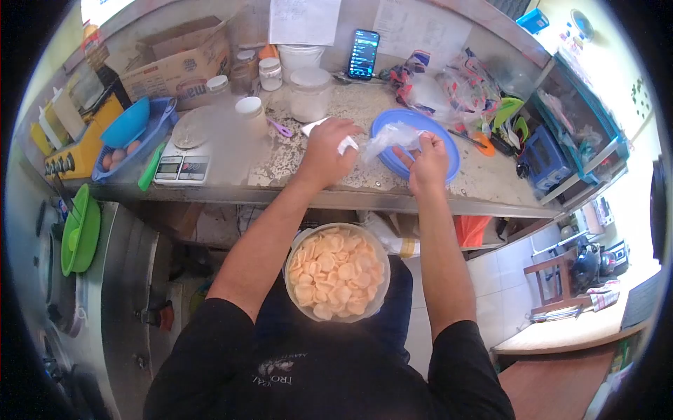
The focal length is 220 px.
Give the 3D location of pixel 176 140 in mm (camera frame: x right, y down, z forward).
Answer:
(-362, -155, 374)

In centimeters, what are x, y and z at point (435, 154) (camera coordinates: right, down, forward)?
(16.7, -9.3, 33.4)

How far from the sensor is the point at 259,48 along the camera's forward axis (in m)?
0.477

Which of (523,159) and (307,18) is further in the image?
(523,159)

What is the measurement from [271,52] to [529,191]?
89.5 centimetres

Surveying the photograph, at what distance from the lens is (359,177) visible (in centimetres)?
42.6

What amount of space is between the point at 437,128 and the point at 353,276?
43.9 centimetres

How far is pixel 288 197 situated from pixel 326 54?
1.636 ft

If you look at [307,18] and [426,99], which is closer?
[307,18]

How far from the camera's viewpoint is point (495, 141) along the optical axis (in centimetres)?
56.3

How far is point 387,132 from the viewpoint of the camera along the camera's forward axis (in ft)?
1.142

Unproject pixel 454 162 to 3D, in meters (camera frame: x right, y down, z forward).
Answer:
(0.290, -0.115, 0.474)

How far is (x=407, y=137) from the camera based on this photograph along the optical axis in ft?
1.151

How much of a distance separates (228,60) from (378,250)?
687mm

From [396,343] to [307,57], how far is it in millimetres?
785

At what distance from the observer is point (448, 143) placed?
0.492 m

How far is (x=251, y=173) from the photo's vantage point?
0.397 meters

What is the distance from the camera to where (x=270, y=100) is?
19.48 inches

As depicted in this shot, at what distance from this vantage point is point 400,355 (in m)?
0.476

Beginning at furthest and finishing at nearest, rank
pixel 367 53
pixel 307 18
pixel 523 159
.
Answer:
1. pixel 523 159
2. pixel 367 53
3. pixel 307 18

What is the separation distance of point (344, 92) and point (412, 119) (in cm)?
20.1

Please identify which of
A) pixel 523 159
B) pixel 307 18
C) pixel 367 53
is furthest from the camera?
pixel 523 159
